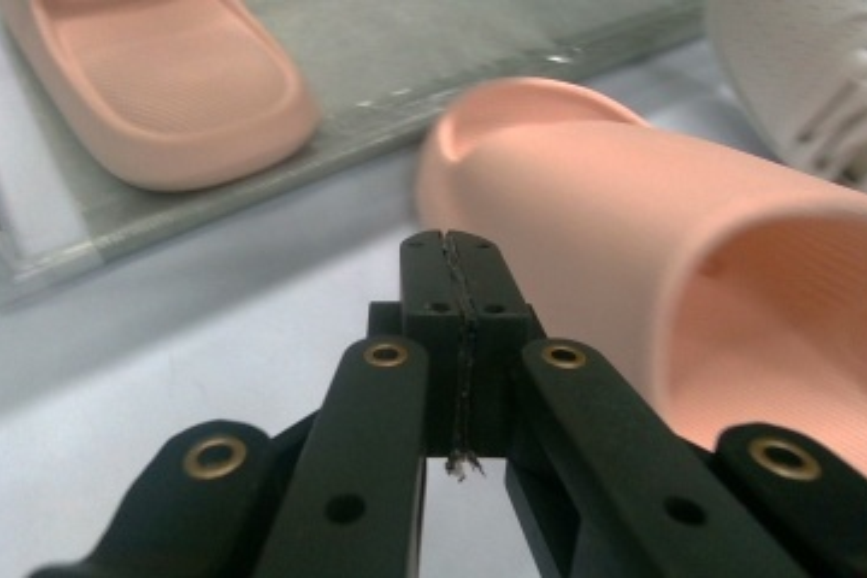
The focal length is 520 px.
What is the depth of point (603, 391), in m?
0.07
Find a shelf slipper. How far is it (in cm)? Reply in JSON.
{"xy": [162, 83], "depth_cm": 19.2}
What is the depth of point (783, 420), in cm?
14.3
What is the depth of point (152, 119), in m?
0.18
